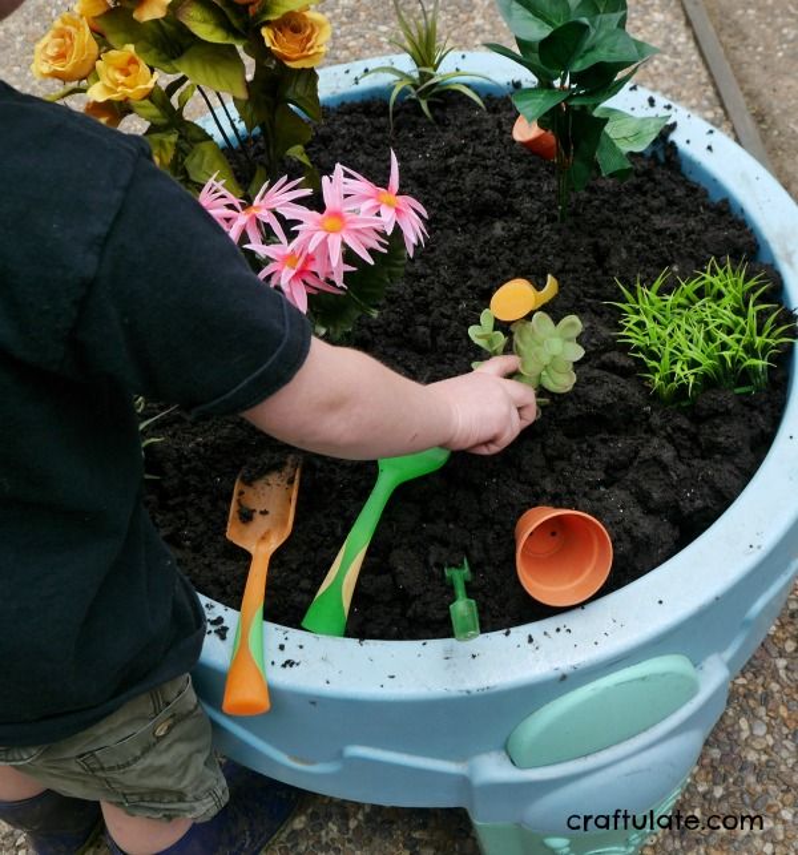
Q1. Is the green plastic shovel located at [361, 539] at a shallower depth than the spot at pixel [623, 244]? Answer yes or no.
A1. yes

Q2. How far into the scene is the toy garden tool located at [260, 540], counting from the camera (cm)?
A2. Somewhere near 106.6 cm.

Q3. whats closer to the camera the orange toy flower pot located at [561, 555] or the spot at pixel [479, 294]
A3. The orange toy flower pot located at [561, 555] is closer.

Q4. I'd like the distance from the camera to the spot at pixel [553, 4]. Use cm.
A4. The camera is 106.8 cm from the spot at pixel [553, 4].

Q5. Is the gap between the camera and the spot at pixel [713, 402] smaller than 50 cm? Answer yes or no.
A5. no

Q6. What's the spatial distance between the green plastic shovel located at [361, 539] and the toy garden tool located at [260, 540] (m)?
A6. 0.088 m

